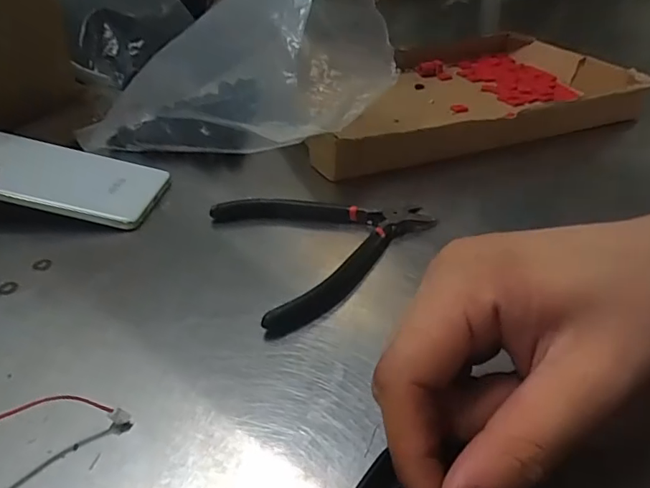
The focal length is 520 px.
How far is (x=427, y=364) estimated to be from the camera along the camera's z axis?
0.517ft

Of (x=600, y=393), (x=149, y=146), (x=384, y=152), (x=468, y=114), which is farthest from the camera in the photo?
(x=468, y=114)

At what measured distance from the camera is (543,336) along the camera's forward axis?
16.1cm

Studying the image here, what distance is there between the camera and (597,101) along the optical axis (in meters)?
0.445

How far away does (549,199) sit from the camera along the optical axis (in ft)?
1.354

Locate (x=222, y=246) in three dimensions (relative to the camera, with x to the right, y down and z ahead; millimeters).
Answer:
(-92, 2, 463)

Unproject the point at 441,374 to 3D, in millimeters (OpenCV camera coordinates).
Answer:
(36, 40, 158)

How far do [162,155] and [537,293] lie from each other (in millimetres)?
368

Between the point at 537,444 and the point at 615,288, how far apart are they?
0.052m

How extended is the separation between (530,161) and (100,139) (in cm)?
37.2

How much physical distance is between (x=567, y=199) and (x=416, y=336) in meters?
0.305

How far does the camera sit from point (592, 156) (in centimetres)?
43.6

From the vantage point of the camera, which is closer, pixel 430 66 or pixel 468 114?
pixel 468 114

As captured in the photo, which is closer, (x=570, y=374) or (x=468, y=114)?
(x=570, y=374)

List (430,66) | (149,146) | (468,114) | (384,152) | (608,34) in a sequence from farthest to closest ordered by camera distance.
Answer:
(608,34)
(430,66)
(468,114)
(149,146)
(384,152)

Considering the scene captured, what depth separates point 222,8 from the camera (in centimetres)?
40.2

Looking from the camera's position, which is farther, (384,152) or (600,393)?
(384,152)

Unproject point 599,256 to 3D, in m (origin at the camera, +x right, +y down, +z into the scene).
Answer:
(0.087, 0.004, 0.163)

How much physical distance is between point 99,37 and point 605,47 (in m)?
0.934

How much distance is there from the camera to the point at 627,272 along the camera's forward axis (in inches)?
6.26

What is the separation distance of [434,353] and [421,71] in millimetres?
503

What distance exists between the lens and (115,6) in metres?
0.616

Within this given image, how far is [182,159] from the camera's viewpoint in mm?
445
